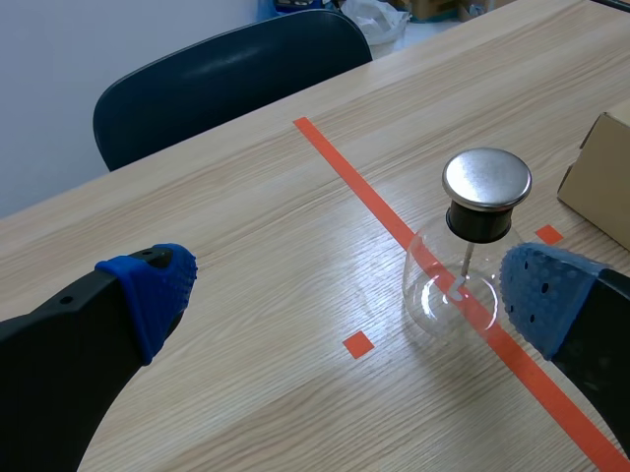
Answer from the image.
(1) From where this photo was taken, how far away is the point at (150, 427)?
Solution: Depth: 32 cm.
(2) Find the distance between the point at (267, 236) and the camera.
Solution: 42 cm or so.
(3) distance from the point at (43, 405) to the point at (176, 224)?
Solution: Best guess: 40 cm.
